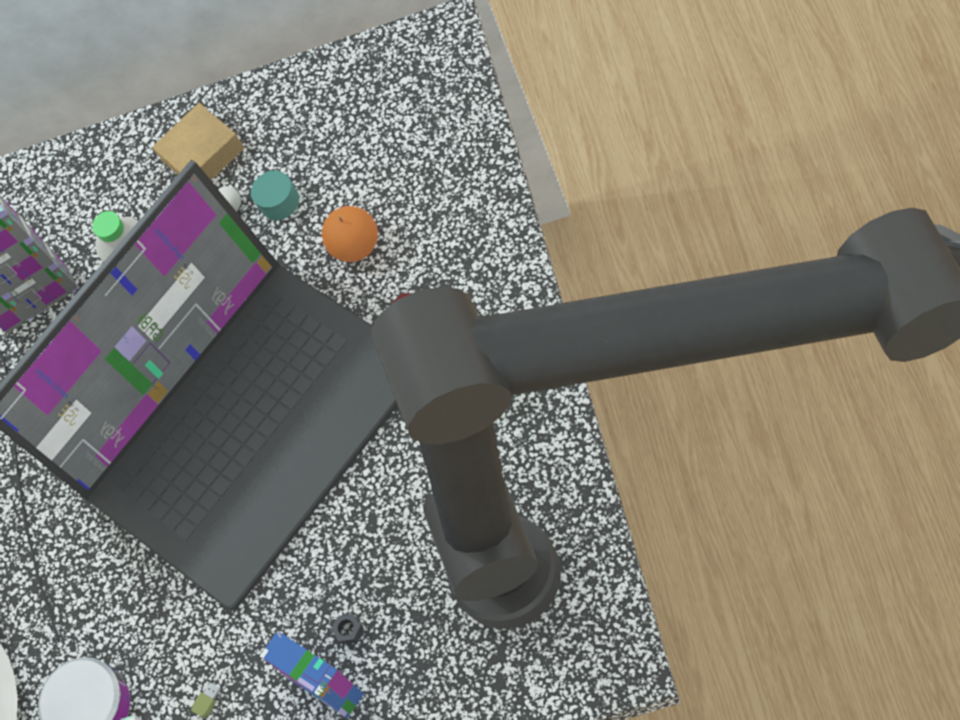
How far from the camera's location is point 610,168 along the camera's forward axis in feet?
8.690

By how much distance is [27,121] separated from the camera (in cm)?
216.5

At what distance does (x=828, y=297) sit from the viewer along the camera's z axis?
1.350m

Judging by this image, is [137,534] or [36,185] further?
[36,185]

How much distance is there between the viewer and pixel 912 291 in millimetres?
1342

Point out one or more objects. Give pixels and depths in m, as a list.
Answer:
- nut (342, 623): 1.756 m
- laptop (200, 392): 1.897 m

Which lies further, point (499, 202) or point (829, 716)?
point (829, 716)

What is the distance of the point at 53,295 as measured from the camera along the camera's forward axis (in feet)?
6.529

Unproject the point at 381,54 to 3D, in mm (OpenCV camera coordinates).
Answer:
(-111, -345, 2041)

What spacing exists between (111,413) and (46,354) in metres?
0.125

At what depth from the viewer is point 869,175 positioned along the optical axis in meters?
2.545

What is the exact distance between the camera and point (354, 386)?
1857 millimetres

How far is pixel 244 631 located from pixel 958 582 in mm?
969

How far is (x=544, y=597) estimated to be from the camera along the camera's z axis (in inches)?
66.72

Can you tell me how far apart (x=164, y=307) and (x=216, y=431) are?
0.140 metres

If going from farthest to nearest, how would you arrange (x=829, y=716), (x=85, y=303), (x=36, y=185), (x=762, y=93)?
(x=762, y=93)
(x=829, y=716)
(x=36, y=185)
(x=85, y=303)

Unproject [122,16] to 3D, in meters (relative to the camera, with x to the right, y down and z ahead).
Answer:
(-0.404, -0.388, 2.043)

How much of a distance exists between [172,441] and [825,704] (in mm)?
905
